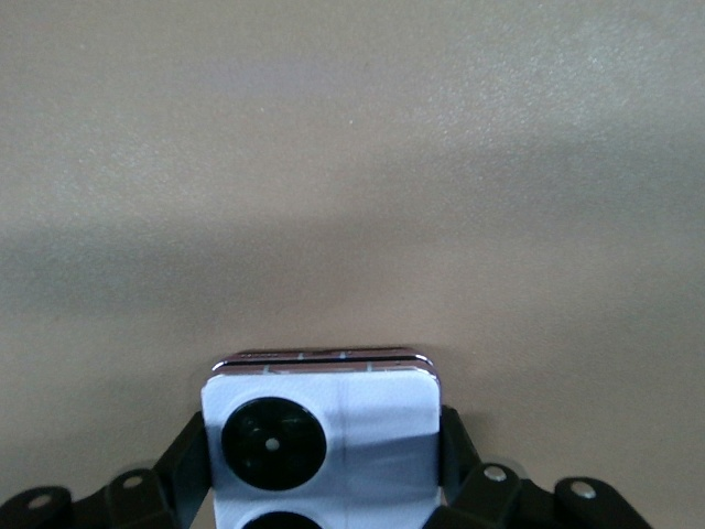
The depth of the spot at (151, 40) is 12.7 centimetres.
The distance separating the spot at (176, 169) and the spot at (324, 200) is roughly 4.8 centimetres.
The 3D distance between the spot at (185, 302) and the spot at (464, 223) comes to 9.6 centimetres.
